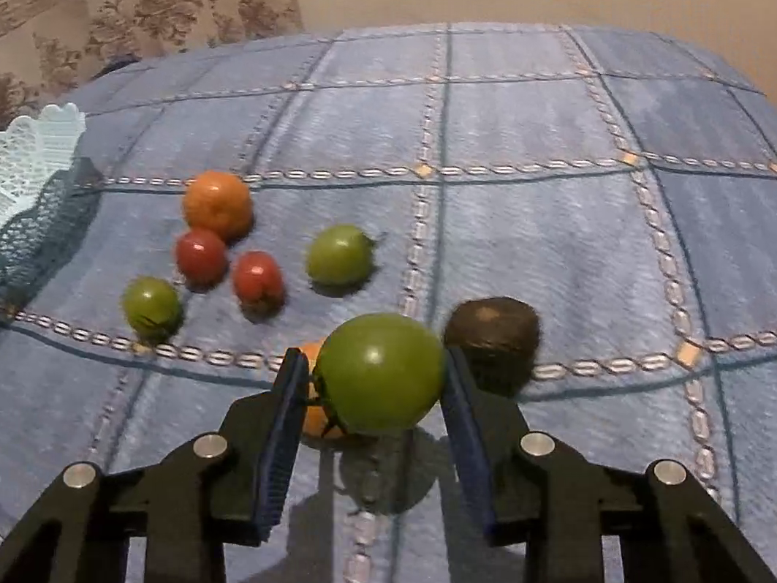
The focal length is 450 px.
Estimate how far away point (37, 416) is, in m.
0.173
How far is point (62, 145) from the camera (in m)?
0.312
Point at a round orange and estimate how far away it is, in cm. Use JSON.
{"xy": [217, 202], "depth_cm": 23.0}
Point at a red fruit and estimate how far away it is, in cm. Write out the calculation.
Position in the image: (201, 252)
Endpoints: (201, 229), (201, 287)
Apparent span = 287 - 229 = 58 px
Physical span ≈ 3.0 cm
Depth = focal length × physical span / apparent span = 450 × 3.0 / 58 = 23.3 cm
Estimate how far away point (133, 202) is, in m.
0.286
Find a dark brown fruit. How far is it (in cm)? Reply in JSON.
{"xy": [497, 331], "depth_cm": 15.8}
